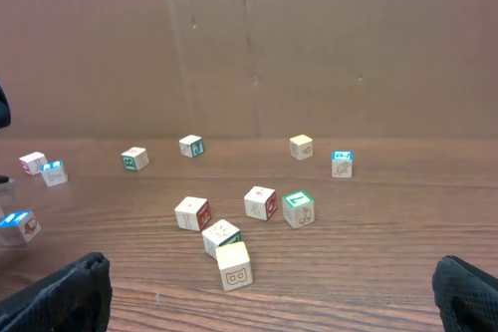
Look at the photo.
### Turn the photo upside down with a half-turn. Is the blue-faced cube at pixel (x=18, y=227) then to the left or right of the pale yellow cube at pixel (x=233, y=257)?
right

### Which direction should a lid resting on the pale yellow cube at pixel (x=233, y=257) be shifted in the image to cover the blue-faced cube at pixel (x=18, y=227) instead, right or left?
left

